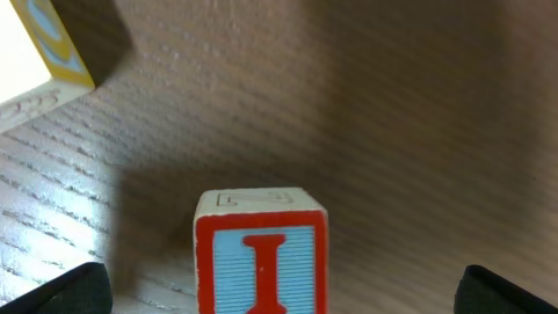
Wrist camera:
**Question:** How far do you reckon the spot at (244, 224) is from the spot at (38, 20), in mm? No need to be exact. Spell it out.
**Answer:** sixty-four millimetres

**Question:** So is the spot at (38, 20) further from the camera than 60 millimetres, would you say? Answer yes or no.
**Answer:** yes

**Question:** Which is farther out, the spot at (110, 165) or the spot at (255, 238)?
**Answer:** the spot at (110, 165)

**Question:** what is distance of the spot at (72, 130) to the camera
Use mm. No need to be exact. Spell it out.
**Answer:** one hundred four millimetres

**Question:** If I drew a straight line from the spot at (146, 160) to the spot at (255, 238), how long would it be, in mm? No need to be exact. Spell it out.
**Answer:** forty-four millimetres

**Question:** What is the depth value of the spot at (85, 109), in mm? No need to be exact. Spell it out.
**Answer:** one hundred four millimetres

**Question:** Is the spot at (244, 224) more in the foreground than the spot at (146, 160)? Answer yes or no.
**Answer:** yes

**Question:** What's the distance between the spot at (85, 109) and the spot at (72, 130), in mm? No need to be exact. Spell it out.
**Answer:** seven millimetres

